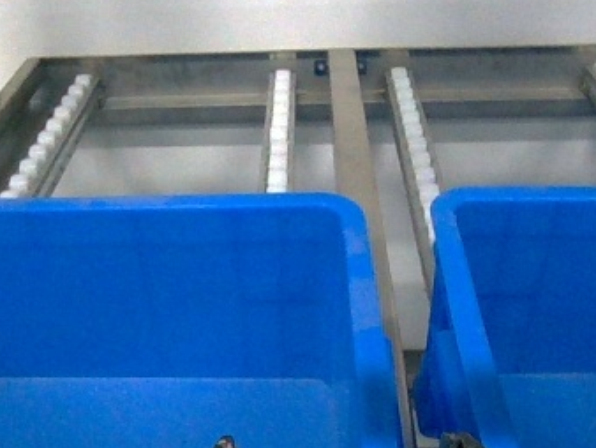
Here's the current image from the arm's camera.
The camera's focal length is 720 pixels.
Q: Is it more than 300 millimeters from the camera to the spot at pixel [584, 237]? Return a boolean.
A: true
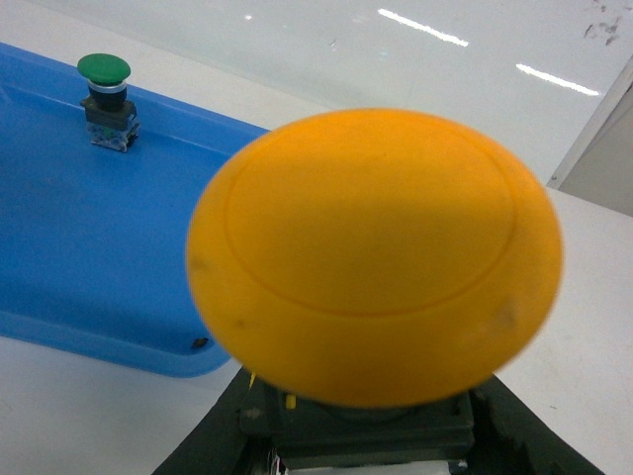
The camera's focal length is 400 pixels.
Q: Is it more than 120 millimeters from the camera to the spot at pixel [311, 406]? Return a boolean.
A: false
